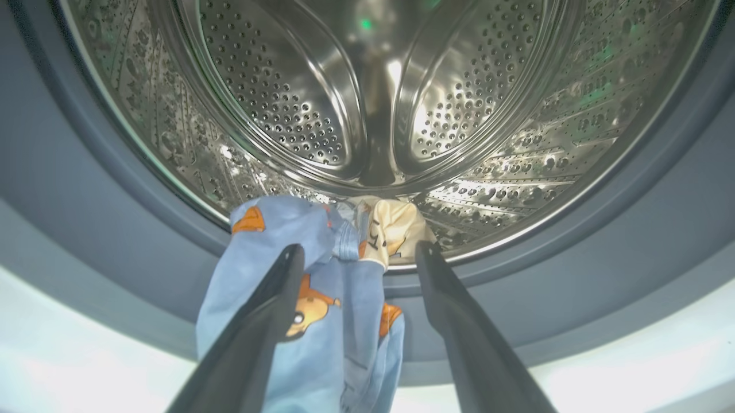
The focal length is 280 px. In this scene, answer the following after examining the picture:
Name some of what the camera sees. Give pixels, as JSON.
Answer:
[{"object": "light-blue garment", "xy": [322, 320]}, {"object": "grey-blue gasket", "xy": [631, 229]}]

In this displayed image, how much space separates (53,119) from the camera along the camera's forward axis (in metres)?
0.134
